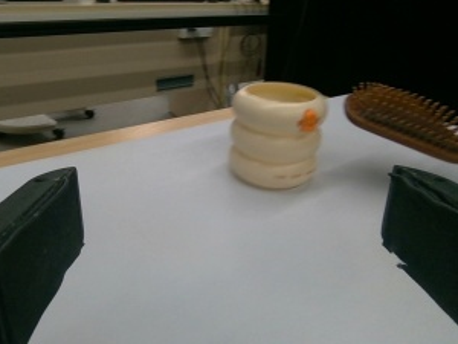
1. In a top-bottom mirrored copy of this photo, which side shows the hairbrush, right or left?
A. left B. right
B
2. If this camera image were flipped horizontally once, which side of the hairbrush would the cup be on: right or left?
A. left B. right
B
